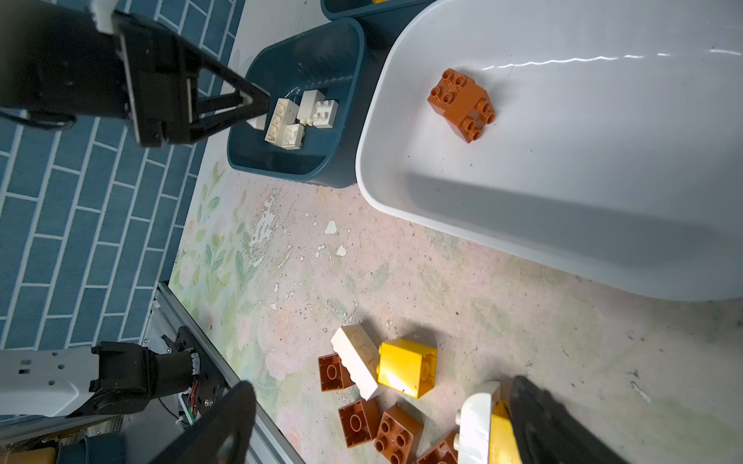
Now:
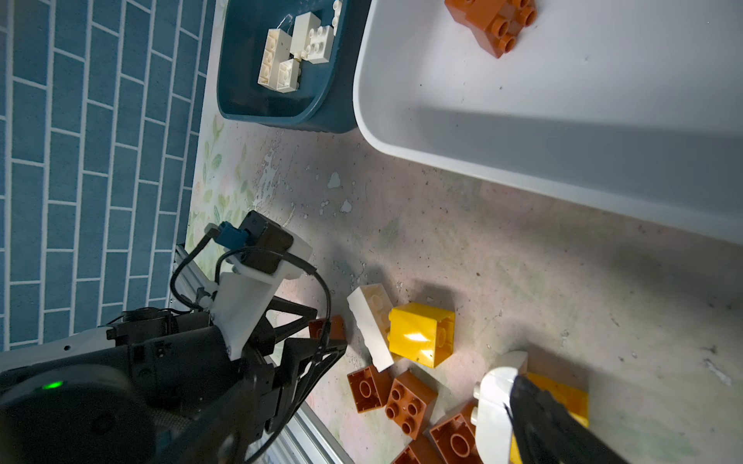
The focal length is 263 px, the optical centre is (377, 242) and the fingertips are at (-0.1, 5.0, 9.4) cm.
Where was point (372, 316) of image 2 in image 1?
[355, 351]
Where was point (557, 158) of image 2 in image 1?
[515, 221]
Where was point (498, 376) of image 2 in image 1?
[476, 402]
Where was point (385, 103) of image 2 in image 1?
[381, 167]
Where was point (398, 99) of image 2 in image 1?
[391, 165]
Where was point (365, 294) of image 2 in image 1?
[346, 332]
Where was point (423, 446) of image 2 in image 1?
out of view
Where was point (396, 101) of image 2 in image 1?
[389, 166]
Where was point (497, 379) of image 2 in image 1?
[474, 404]
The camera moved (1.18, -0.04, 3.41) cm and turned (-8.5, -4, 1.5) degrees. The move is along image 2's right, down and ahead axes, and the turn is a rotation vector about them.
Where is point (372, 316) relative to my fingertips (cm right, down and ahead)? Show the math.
Same point in image 1: (355, 351)
Lens distortion: small, but non-square pixels can throw off triangulation
Estimated depth ≈ 22.0 cm
Right of the camera ≈ -0.4 cm
Down from the camera ≈ 5.8 cm
From the fingertips = (right, down, depth) - fingertips = (-0.4, 5.8, 22.0) - (-0.1, 5.0, 9.4) = (-0.3, 0.8, 12.6) cm
Between the fingers? no
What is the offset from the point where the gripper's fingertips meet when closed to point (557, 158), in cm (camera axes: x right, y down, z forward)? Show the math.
Same point in image 1: (515, 221)
Lens distortion: small, but non-square pixels can throw off triangulation
Estimated depth ≈ 16.2 cm
Right of the camera ≈ 11.1 cm
Down from the camera ≈ -4.9 cm
From the fingertips = (right, down, depth) - fingertips = (11.1, -4.9, 16.2) - (-0.1, 5.0, 9.4) = (11.2, -9.9, 6.8) cm
Between the fingers? no
